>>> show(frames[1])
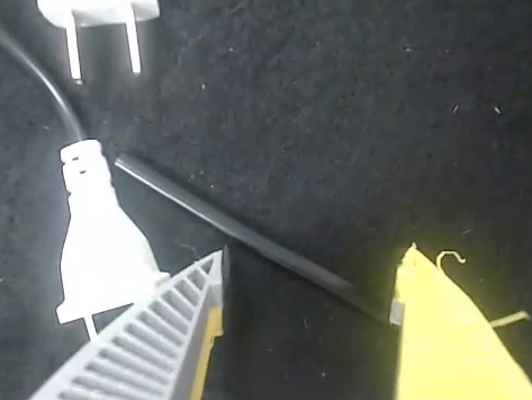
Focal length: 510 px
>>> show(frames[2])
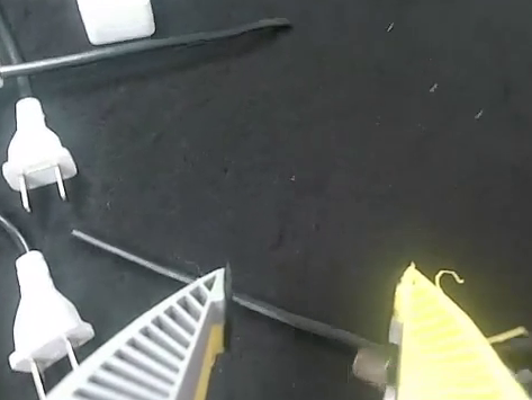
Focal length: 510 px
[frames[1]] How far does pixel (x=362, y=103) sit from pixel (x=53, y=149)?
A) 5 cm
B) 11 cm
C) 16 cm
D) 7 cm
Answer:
D
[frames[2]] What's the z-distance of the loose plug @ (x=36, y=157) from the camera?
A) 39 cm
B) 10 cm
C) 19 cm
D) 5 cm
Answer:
C
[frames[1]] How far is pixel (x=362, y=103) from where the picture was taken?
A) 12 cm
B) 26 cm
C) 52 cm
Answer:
A
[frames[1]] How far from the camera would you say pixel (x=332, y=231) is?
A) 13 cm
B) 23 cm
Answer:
A
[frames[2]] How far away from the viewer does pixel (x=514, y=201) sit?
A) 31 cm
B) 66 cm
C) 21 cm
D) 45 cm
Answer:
C
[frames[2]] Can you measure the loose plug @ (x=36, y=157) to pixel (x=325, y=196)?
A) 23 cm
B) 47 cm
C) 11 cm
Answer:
C
